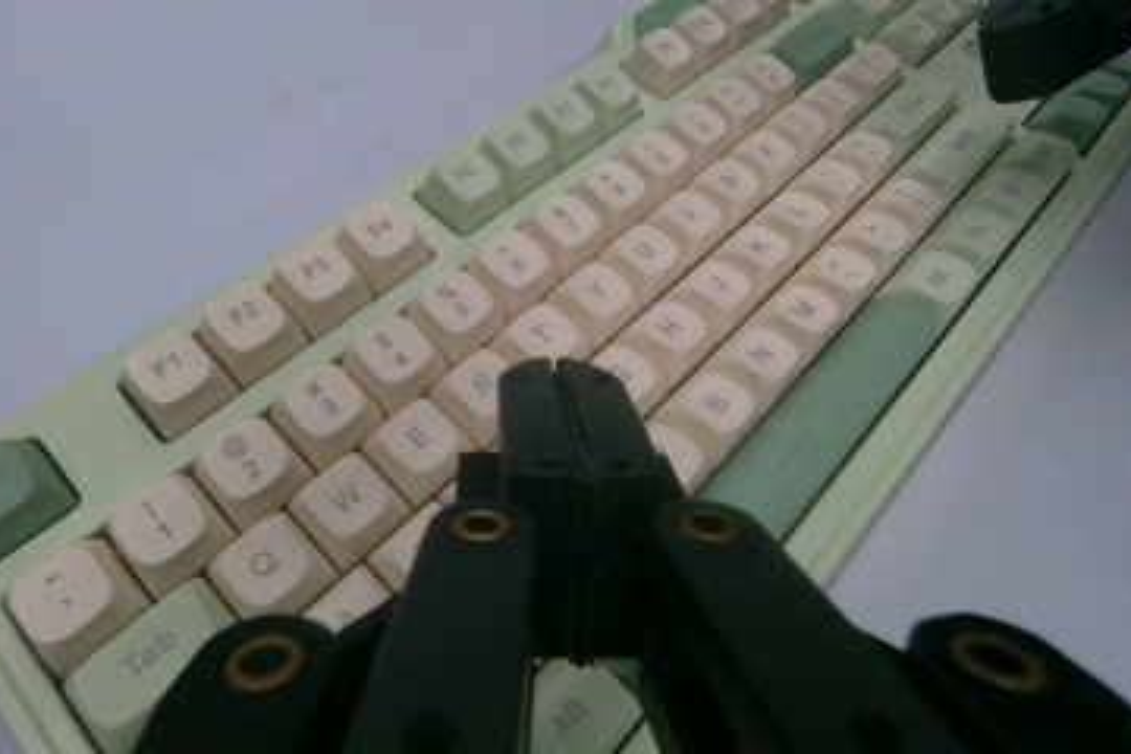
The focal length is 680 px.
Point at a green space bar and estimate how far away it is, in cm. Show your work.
Position in the image: (783, 463)
Endpoints: (792, 387), (855, 444)
Size in pixels = √((855 − 792)² + (444 − 387)²) = 85 px
Physical size ≈ 1.8 cm
Depth = focal length × physical size ÷ size in pixels = 680 × 1.8 ÷ 85 = 14.4 cm
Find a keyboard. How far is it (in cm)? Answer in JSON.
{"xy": [761, 221], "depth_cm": 18.3}
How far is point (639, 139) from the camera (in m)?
0.188
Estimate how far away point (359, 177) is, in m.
0.229
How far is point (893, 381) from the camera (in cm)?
15.6
